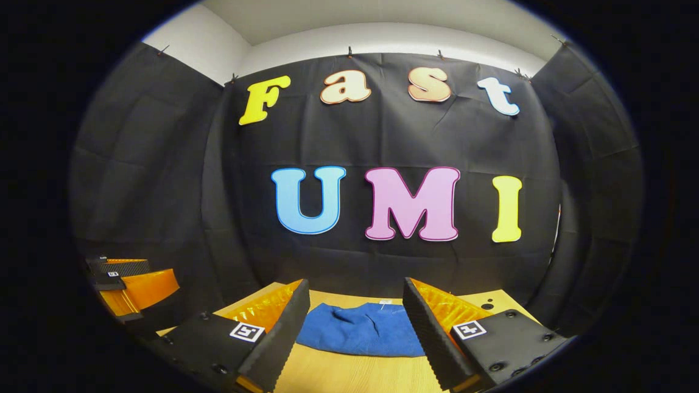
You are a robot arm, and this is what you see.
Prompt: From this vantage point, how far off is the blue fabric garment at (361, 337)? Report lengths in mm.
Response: 418

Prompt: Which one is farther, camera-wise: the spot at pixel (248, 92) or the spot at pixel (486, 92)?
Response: spot at pixel (248, 92)

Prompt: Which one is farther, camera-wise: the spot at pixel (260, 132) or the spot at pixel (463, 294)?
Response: spot at pixel (260, 132)

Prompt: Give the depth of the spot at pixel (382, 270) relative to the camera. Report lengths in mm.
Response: 709

